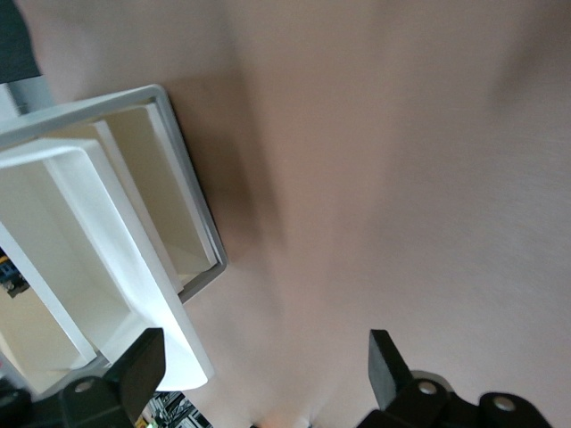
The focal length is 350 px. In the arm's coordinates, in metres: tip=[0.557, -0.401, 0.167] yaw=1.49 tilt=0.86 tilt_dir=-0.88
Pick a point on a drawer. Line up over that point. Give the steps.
Drawer: at (135, 267)
Spot straight below the gripper: (413, 192)
Gap right in the image ~ -0.248 m
Gap up in the image ~ -0.130 m
Image right, in the arm's axes = (cos(yaw), sin(yaw)) = (cos(1.49), sin(1.49)) = (0.081, 0.997)
Image up, in the arm's axes = (-sin(yaw), cos(yaw)) = (-0.997, 0.081)
Move = gap right * image right + gap up * image up = -0.248 * (0.081, 0.997) + (-0.130) * (-0.997, 0.081) = (0.110, -0.258) m
New position = tip + move = (0.557, -0.401) + (0.110, -0.258) = (0.667, -0.659) m
Distance to move = sqrt(0.110**2 + (-0.258)**2) = 0.280 m
Lined up before the move (within 0.02 m)? 0.280 >= 0.02, so no
